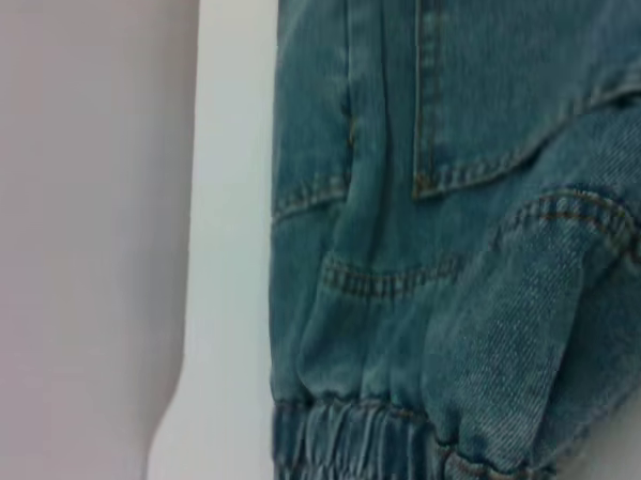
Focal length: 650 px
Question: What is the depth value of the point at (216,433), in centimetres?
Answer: 32.9 cm

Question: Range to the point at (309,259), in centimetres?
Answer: 25.7 cm

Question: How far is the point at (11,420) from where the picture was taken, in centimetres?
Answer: 31.2 cm

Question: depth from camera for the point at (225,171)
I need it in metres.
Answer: 0.339 m

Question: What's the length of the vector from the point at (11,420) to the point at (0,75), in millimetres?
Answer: 164 mm

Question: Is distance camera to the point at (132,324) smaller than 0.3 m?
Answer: no

